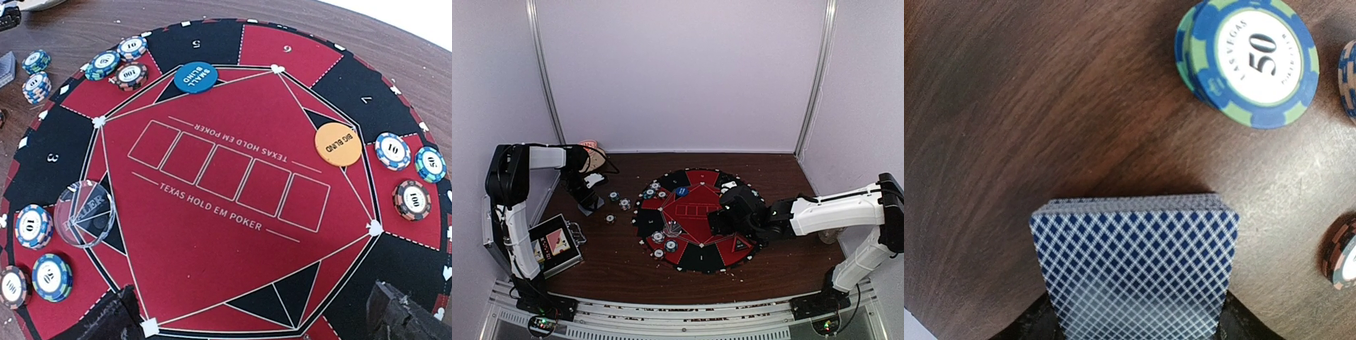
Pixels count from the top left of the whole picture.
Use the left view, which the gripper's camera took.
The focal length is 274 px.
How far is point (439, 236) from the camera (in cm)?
21.7
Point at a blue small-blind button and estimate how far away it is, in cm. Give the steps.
Location: (196, 77)
Endpoints: (174, 78), (218, 78)
Apparent span = 218 - 174 = 44 px
True span ≈ 4.9 cm
Depth = focal length · true span / apparent span = 274 · 4.9 / 44 = 30.5 cm
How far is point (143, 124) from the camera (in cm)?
25.8
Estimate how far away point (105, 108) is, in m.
0.27
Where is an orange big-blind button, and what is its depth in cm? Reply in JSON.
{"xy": [336, 144], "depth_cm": 25.5}
